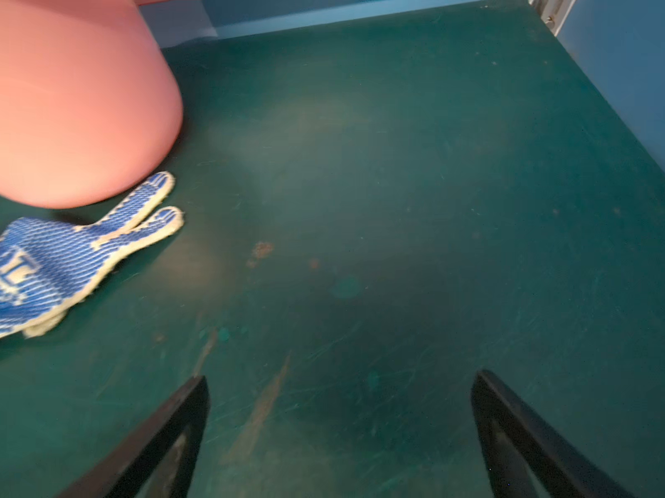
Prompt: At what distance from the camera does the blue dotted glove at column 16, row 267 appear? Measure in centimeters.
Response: The camera is 19.1 centimeters from the blue dotted glove at column 16, row 267.

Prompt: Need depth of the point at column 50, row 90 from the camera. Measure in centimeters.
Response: It's roughly 16.3 centimeters from the lens.

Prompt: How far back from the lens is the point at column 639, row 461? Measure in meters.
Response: About 0.142 meters from the camera.

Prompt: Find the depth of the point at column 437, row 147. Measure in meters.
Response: Roughly 0.240 meters from the viewpoint.

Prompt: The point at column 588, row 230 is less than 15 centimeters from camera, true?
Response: No

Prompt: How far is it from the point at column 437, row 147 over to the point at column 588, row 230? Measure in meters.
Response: That's roughly 0.120 meters.

